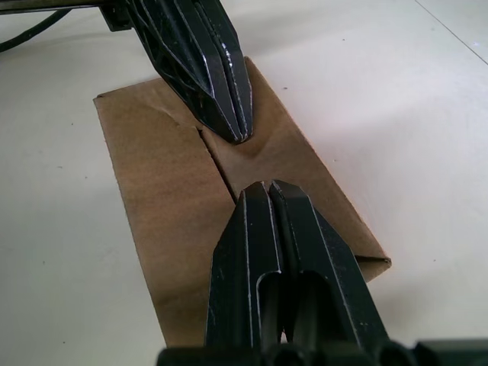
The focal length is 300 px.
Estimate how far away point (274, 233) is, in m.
0.069
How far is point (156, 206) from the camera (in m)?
0.101
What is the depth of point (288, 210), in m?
0.077
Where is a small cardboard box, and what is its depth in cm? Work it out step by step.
Pixel: (181, 177)
Edges: (131, 227), (316, 155)
Span in pixels = √((316 − 131)² + (227 − 155)²) = 199 px
Actual span ≈ 6.9 cm
Depth = focal length × actual span ÷ span in pixels = 300 × 6.9 ÷ 199 = 10.4 cm
